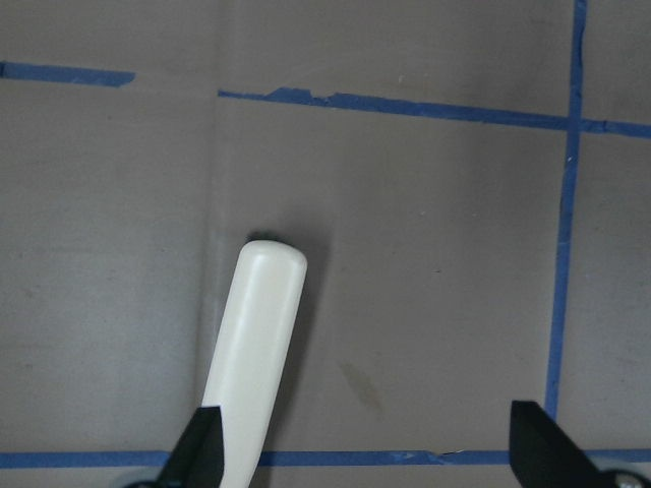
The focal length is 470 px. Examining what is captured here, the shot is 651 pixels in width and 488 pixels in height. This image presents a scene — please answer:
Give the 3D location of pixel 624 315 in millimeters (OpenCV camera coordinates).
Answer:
(222, 54, 354)

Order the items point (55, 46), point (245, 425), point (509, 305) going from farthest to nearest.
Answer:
point (509, 305) > point (55, 46) > point (245, 425)

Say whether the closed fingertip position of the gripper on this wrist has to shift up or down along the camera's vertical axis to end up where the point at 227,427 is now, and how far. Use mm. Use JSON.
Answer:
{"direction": "down", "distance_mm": 46}

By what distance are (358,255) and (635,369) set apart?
9.07 inches

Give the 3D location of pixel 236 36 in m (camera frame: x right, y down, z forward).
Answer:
(-0.060, -0.137, 0.311)

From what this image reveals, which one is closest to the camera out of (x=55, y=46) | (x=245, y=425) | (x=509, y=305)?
(x=245, y=425)

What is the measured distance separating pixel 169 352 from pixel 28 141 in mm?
160

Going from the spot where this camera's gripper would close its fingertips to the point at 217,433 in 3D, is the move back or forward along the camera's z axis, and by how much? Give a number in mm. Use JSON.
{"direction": "back", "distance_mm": 23}

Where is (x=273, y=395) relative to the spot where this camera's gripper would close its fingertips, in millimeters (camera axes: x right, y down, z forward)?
(-44, 32, 119)

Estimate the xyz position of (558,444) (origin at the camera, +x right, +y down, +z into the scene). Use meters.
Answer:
(0.058, 0.050, 0.117)

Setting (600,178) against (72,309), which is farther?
(600,178)

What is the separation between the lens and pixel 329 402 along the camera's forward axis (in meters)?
0.33

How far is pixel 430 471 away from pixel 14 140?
35.5 centimetres

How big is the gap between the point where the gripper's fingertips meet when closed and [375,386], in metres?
0.18

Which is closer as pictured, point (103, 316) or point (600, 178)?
point (103, 316)

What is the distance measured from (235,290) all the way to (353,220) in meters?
0.10

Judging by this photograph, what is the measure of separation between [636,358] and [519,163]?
6.86 inches

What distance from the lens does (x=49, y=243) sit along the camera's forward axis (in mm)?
300

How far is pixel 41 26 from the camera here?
0.29 m

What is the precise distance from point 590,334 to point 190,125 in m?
0.32

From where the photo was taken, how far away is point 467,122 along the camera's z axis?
0.33 meters

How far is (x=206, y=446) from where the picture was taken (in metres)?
0.13

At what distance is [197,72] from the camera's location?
0.31 m

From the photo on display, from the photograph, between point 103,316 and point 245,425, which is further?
point 103,316

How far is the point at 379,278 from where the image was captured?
12.92 inches

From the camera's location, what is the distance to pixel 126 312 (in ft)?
1.01

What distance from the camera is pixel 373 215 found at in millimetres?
326
